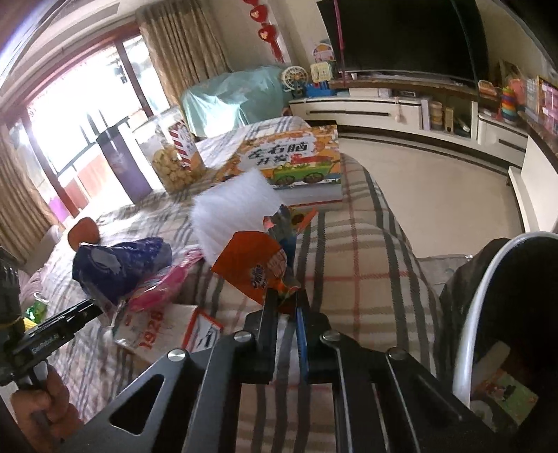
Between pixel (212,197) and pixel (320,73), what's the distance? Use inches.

~73.9 in

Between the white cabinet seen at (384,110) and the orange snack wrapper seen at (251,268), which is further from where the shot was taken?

the white cabinet

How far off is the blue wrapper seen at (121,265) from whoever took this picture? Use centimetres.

~12.9 cm

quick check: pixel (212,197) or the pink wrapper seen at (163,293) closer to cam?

the pink wrapper seen at (163,293)

